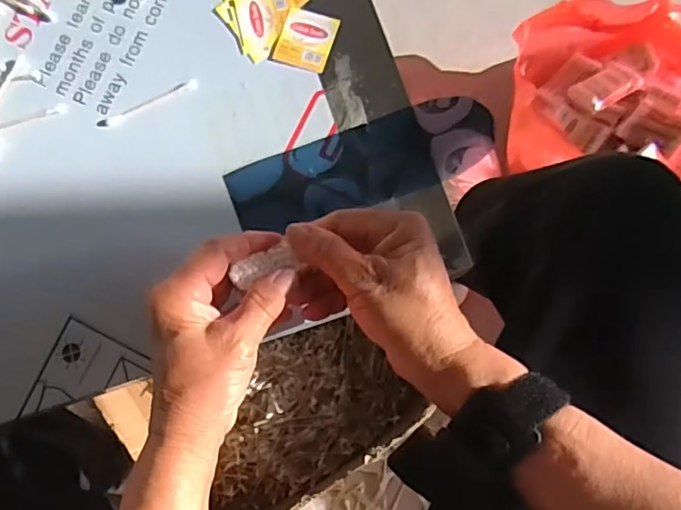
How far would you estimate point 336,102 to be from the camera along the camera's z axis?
0.434m

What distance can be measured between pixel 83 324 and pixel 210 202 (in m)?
0.130

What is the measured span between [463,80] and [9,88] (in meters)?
0.682

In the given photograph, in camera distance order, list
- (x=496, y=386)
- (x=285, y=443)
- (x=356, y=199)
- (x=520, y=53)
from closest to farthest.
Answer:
(x=496, y=386) < (x=356, y=199) < (x=285, y=443) < (x=520, y=53)

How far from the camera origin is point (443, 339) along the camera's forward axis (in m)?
0.292

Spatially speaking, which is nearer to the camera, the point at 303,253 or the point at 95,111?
the point at 303,253

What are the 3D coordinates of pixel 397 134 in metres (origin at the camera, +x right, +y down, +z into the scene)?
(0.039, -0.086, 0.431)

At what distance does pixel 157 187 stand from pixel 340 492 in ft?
1.857

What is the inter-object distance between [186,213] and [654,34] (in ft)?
2.115

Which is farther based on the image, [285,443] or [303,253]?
[285,443]

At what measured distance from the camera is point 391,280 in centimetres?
30.1

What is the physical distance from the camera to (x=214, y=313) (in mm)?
308

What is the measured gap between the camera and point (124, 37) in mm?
441

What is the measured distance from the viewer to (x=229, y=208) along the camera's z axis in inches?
16.46

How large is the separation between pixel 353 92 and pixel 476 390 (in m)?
0.247

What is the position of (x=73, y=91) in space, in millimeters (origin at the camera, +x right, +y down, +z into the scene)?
(-208, -127, 430)

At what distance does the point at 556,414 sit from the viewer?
27.3cm

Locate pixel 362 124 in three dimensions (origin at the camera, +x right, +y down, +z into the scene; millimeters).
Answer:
(13, -94, 431)

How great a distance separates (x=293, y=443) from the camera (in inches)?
28.75

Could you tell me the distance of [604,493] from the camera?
24.8cm

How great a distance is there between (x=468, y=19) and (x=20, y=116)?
767mm

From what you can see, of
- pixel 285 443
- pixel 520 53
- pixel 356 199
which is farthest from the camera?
pixel 520 53

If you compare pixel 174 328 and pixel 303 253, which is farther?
pixel 303 253
